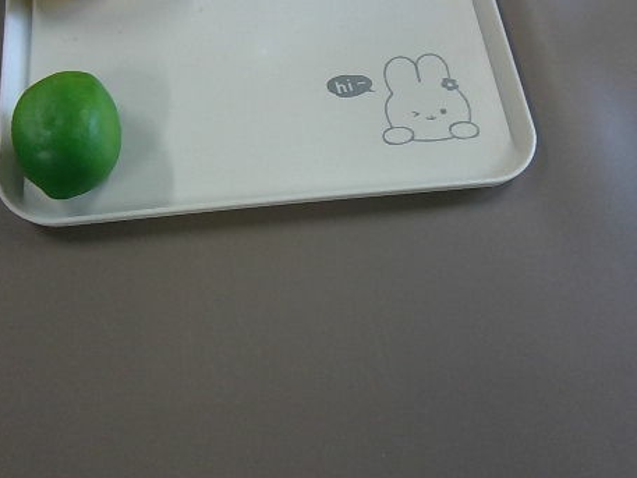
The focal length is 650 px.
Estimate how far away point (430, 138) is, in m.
0.377
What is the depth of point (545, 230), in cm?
36.1
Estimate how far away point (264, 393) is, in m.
0.317
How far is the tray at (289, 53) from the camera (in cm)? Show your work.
True size ≈ 29.9 cm
Edges: (0, 77), (503, 30)
Size in pixels = √((503 − 0)² + (77 − 30)²) = 505 px
Depth = focal length × true size ÷ size in pixels = 650 × 29.9 ÷ 505 = 38.5 cm
